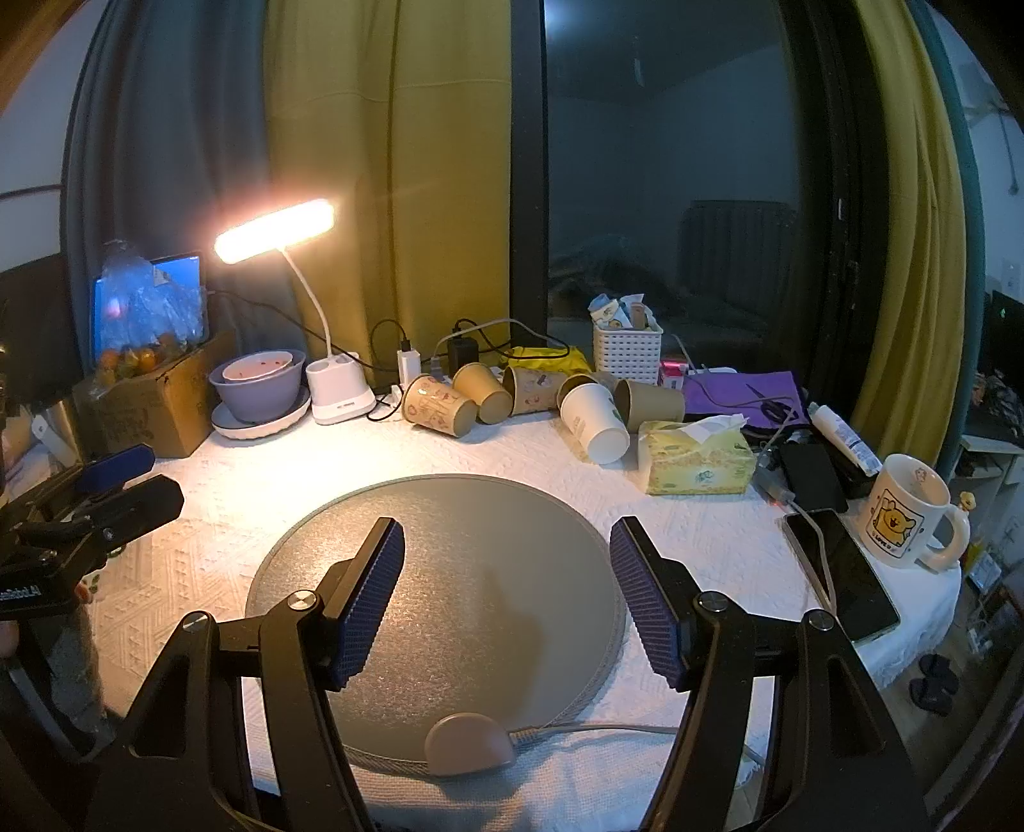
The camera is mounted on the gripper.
- If the white paper cup located at 592,417 were moved halfway toward the desk lamp located at 339,388, would it then be left of the desk lamp located at 339,388 in the camera's view?
- no
- Suppose someone mistakenly exchanged the positions of the white paper cup located at 592,417 and the desk lamp located at 339,388. Would the white paper cup located at 592,417 end up on the left or right of the desk lamp located at 339,388 from this camera's view?
- left
- If a hook dragged the woven white cloth located at 247,492 horizontally until it lined up with the picture's centre, would it move right or left?
- right
